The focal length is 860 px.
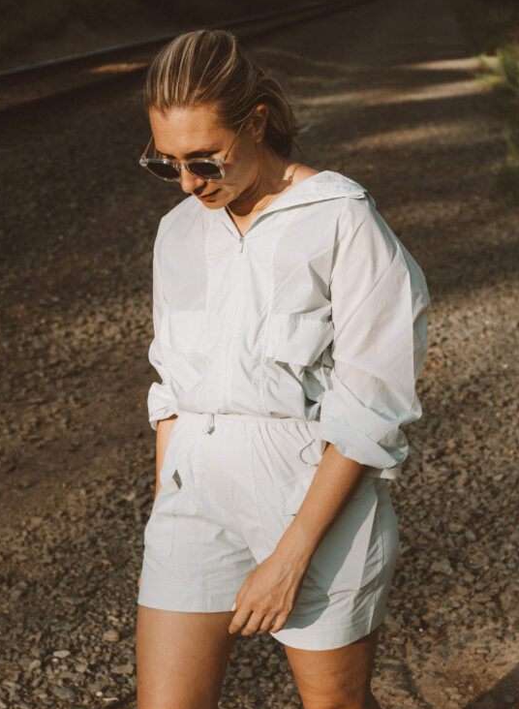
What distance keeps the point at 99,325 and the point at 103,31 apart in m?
21.2

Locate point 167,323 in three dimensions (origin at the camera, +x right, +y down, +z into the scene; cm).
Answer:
(-20, -7, 190)

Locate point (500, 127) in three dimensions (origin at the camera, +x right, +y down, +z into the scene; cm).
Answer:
(349, -329, 1247)

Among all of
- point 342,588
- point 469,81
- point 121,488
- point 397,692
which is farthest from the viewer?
point 469,81

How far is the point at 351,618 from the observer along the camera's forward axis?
1.77 meters

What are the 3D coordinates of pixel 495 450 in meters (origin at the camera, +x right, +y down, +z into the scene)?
(1.26, 0.51, 4.58)

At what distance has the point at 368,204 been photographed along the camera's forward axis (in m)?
1.69

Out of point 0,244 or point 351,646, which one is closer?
point 351,646

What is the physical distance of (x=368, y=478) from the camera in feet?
5.72

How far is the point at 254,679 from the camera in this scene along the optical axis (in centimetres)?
302

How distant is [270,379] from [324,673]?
63 cm

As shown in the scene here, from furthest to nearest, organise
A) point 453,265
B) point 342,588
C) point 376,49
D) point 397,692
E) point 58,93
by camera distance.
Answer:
1. point 376,49
2. point 58,93
3. point 453,265
4. point 397,692
5. point 342,588

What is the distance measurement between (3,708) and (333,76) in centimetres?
1685

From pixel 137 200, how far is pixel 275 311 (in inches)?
298

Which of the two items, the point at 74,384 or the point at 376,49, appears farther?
the point at 376,49

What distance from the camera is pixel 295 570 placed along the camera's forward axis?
167cm

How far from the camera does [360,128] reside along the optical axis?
12.6 m

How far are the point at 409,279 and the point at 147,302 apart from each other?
5.08 metres

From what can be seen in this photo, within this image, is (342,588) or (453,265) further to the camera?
(453,265)

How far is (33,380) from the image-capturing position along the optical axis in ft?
17.9

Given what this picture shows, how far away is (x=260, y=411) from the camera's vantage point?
171 cm

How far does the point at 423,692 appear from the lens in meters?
2.94

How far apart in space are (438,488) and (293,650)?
8.40 feet
